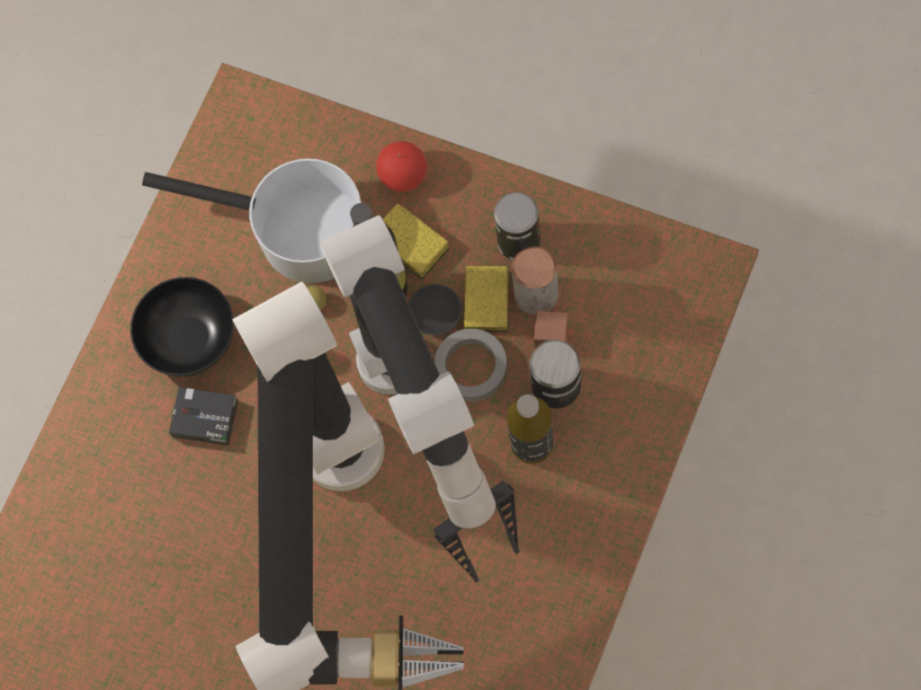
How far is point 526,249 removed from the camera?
286.9 centimetres

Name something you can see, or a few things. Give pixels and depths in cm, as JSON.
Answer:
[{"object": "bowl", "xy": [182, 326], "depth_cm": 299.2}, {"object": "can", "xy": [516, 224], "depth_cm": 288.3}]

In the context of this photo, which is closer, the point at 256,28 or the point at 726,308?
the point at 726,308

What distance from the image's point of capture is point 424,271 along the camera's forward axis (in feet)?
9.77

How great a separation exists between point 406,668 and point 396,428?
1.332 feet

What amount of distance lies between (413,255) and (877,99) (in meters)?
1.39

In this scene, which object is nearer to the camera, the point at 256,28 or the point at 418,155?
the point at 418,155

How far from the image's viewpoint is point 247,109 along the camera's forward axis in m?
3.11

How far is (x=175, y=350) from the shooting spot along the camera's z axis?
9.774 feet

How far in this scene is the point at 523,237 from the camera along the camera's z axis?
9.527 feet

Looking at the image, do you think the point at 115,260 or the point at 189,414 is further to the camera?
the point at 115,260

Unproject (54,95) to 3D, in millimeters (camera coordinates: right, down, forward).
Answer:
(-850, -523, 4078)

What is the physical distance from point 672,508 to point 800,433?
28.7 cm

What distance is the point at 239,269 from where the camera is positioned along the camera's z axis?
302.0 cm

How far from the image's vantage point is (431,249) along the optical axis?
298.0 cm

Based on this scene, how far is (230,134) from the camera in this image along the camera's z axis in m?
3.10

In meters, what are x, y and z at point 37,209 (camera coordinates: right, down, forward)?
(-0.868, -0.278, 3.994)

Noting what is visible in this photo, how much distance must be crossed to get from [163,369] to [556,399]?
1.959 feet
